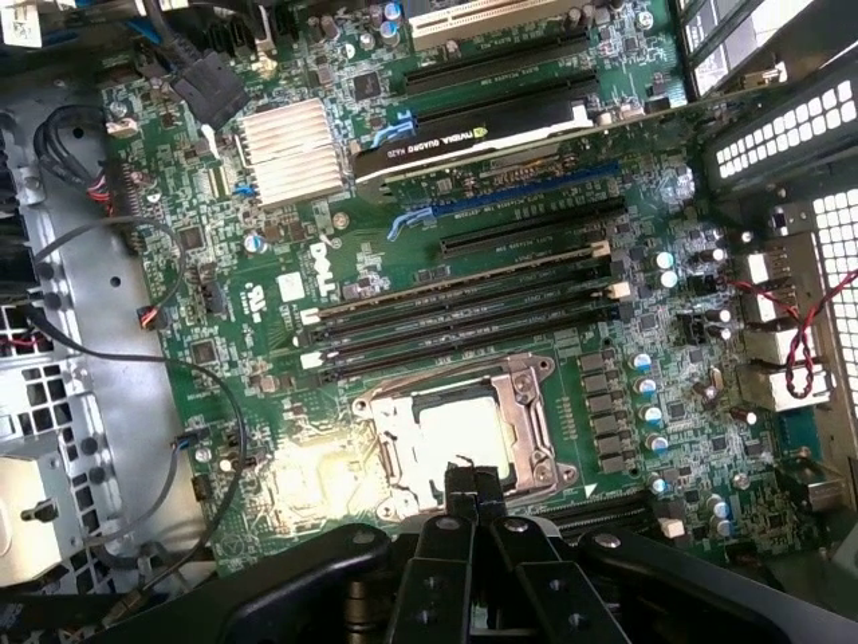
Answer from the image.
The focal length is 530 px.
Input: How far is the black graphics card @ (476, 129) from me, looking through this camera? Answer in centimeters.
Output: 19.1 centimeters.
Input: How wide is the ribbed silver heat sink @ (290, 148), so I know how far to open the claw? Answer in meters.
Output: 0.042 meters.
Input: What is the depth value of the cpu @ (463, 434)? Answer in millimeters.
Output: 261 millimeters.
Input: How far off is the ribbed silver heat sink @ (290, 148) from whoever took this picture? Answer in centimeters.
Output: 25.5 centimeters.
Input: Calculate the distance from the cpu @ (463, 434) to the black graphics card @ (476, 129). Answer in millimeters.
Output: 143 millimeters.
